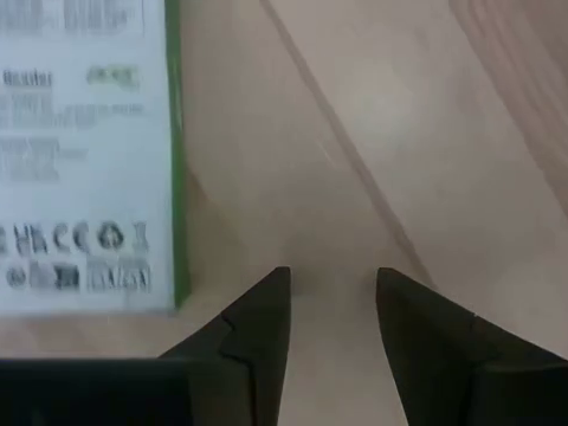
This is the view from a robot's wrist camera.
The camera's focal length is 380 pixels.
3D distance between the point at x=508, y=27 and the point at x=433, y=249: 68 mm.
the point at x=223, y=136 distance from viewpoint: 111 mm.
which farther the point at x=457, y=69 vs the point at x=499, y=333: The point at x=457, y=69.
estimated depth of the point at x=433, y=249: 111 mm.
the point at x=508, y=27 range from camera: 109 mm.
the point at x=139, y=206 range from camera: 97 mm.
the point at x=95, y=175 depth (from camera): 96 mm.
